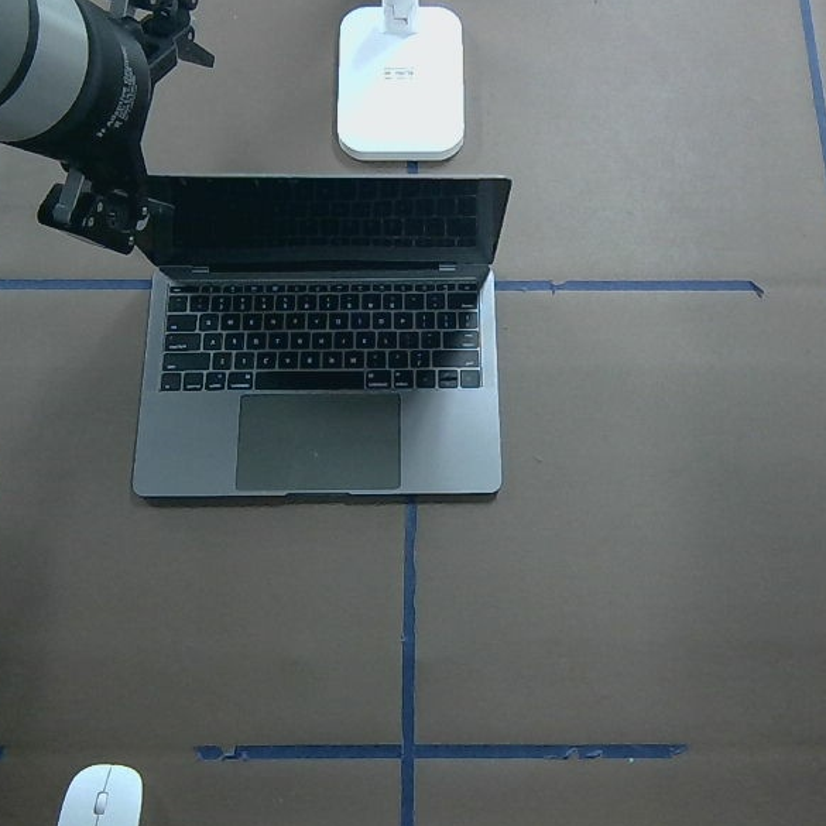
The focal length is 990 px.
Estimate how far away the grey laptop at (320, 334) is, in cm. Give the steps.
Edge pixels: (144, 334), (496, 334)
Real size ≈ 31.0 cm
Size in pixels = 496 − 144 = 352 px
Depth = focal length × real size ÷ size in pixels = 990 × 31.0 ÷ 352 = 87.2 cm
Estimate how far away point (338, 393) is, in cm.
85.2
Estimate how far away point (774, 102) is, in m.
0.972
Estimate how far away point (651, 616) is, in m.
0.792
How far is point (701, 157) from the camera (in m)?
0.946
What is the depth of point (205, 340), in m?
0.863
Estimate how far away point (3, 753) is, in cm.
75.6
